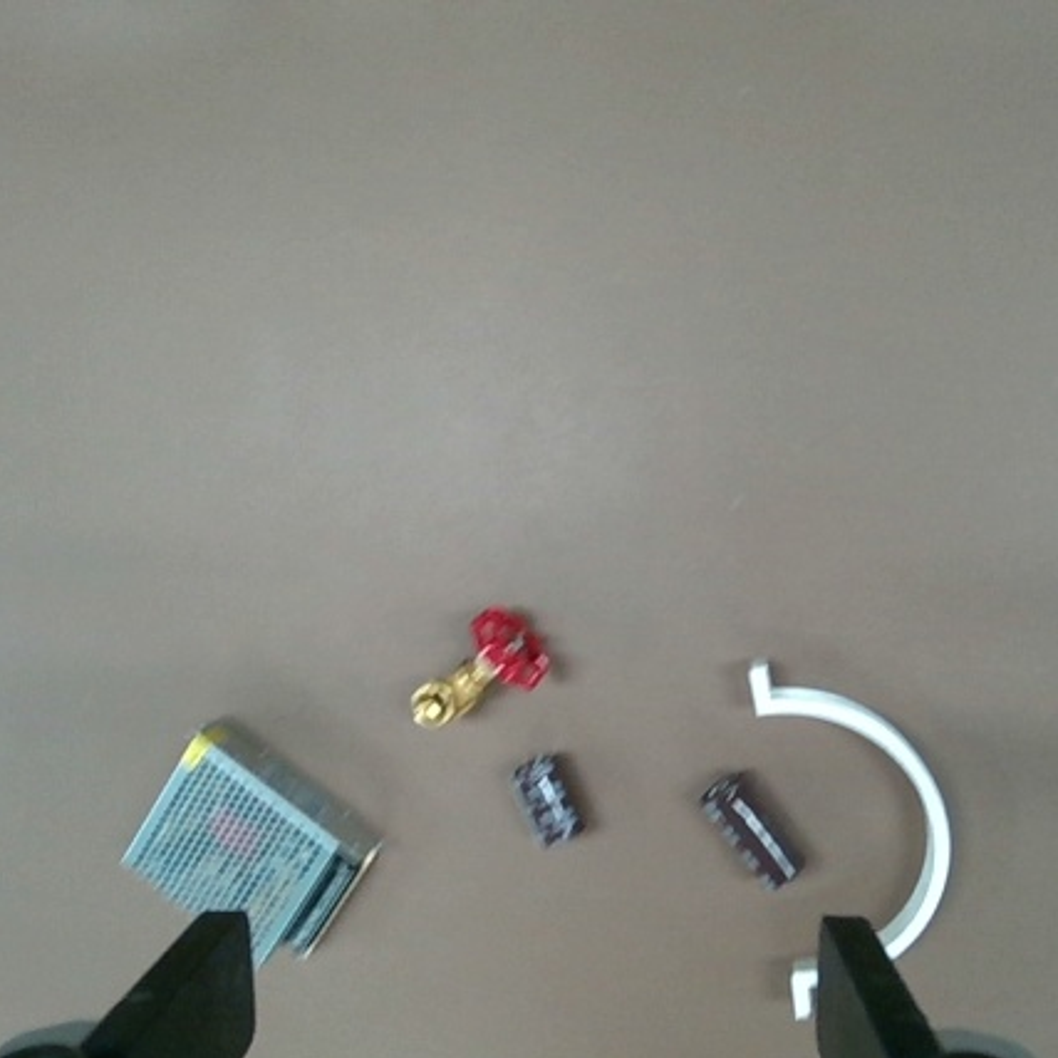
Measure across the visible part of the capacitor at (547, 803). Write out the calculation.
True span ~ 4.9 cm
Opposite edges: (531, 759), (561, 841)
Span in pixels = sqrt((561 - 531)**2 + (841 - 759)**2) = 87 px
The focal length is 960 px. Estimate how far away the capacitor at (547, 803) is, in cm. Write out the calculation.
Distance = focal length * true span / span in pixels = 960 * 4.9 / 87 = 54.1 cm
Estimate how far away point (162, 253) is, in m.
0.579
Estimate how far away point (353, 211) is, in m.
0.553
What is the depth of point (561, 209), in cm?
53.0
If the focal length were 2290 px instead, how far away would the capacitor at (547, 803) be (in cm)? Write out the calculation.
Distance = focal length * true span / span in pixels = 2290 * 4.9 / 87 = 129.0 cm
